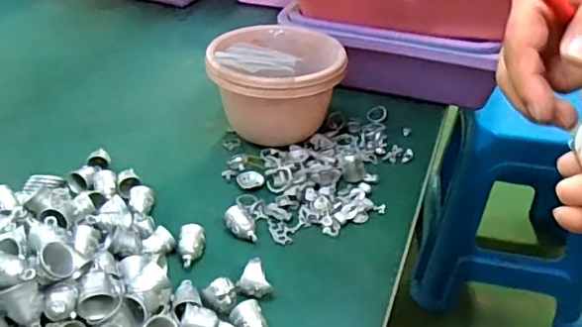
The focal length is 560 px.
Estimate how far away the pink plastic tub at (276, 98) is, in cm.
62.8
